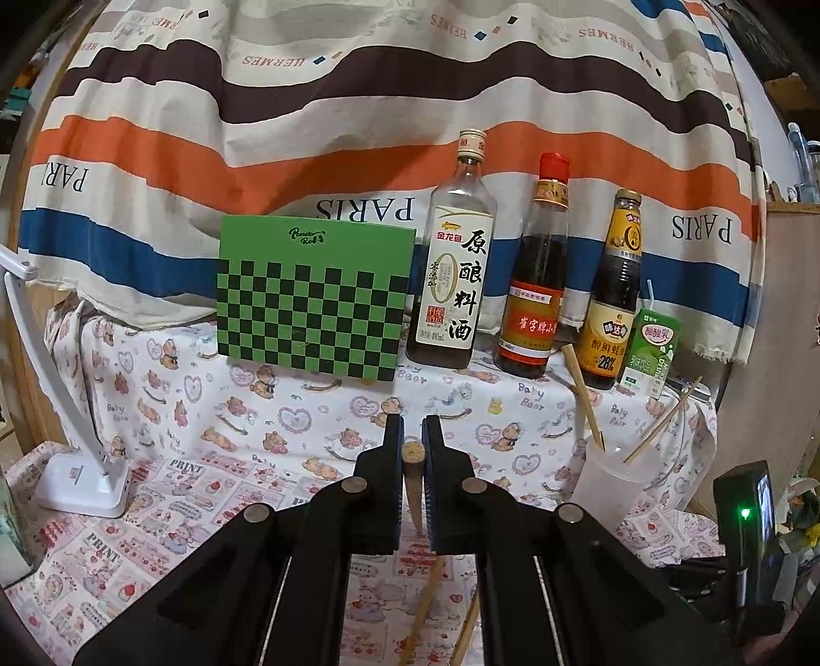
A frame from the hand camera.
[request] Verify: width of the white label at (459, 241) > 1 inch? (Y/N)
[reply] Y
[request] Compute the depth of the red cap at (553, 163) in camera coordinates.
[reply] ~11.0 inches
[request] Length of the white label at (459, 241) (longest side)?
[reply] ~5.4 inches
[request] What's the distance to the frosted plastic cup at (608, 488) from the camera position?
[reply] ~10.0 inches
